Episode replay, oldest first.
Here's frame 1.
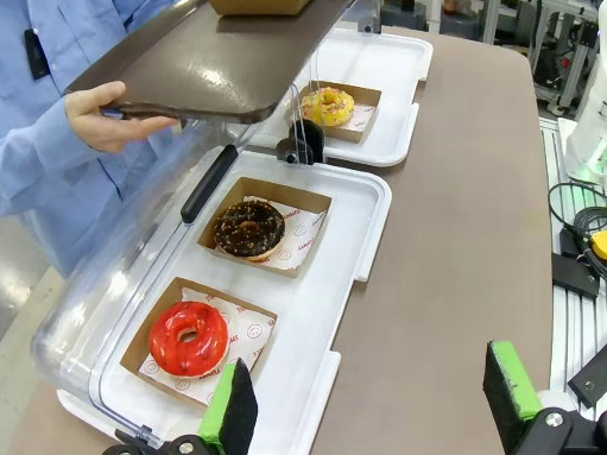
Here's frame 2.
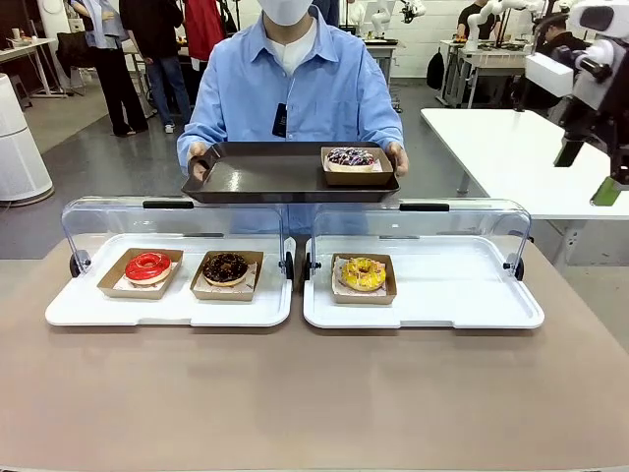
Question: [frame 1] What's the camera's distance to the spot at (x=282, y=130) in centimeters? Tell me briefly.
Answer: About 70.0 centimeters.

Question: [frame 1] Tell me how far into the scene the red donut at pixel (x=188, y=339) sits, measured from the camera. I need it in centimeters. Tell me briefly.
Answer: 46.0 centimeters.

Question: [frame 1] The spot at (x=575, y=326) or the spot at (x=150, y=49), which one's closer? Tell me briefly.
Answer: The spot at (x=150, y=49).

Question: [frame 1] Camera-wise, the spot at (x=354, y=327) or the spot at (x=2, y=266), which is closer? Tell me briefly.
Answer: The spot at (x=354, y=327) is nearer the lens.

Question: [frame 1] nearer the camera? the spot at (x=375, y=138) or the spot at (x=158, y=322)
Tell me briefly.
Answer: The nearer one is the spot at (x=158, y=322).

